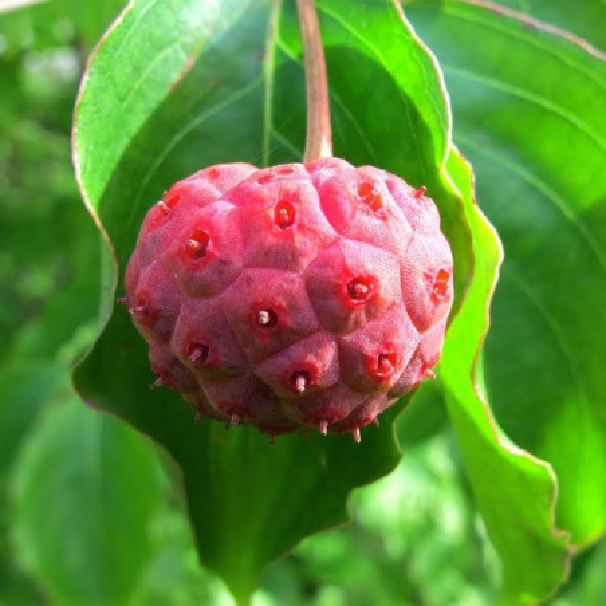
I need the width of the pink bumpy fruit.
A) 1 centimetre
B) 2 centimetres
B)

